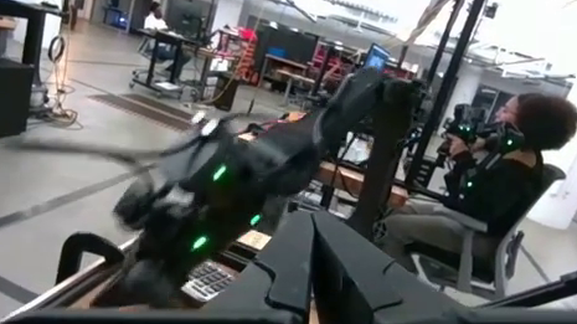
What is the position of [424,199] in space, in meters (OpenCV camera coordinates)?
(0.569, 0.156, 1.688)

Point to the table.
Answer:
(348,179)

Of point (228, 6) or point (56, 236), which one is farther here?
point (228, 6)

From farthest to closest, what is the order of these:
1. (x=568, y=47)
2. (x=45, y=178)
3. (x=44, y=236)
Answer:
(x=568, y=47), (x=45, y=178), (x=44, y=236)

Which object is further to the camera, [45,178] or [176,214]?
[45,178]

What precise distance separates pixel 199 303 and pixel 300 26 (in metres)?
4.85

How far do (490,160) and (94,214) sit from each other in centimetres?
221.6

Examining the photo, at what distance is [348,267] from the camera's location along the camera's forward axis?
0.07 metres

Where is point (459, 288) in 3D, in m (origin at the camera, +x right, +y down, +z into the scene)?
(0.623, 0.461, 1.470)

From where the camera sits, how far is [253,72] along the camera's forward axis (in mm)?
5338

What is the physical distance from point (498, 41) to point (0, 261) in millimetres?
4873

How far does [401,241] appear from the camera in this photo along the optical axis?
158.0 centimetres

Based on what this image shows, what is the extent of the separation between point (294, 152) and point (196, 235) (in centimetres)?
12.7

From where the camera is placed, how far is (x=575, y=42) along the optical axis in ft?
13.92

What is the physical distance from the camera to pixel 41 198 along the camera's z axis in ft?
8.08

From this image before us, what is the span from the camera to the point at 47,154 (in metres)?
3.08

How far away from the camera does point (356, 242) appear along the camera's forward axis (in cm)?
8.3

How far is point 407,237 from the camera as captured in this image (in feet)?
5.17
